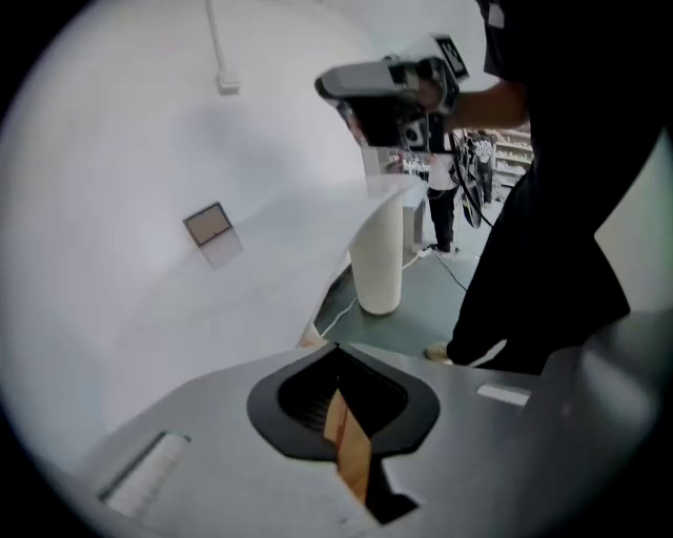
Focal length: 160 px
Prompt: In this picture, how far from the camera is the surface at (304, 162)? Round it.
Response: About 77 centimeters.

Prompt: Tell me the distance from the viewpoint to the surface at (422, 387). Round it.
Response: About 5 centimeters.

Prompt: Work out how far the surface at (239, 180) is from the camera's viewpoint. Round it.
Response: About 55 centimeters.

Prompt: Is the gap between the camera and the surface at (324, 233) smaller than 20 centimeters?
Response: No.

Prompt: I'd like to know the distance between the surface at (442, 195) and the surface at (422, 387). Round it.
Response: About 173 centimeters.

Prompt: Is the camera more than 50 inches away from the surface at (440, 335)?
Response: No.

